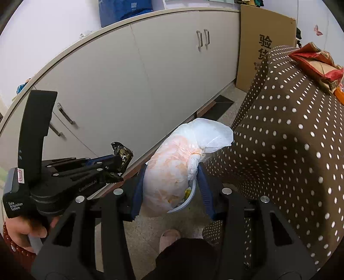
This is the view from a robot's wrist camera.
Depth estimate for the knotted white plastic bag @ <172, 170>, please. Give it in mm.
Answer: 103
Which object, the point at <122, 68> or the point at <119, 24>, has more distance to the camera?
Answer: point at <122, 68>
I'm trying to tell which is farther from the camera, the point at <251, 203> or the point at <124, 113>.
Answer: point at <124, 113>
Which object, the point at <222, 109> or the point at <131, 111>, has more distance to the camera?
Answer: point at <222, 109>
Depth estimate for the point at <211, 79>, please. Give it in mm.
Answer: 864
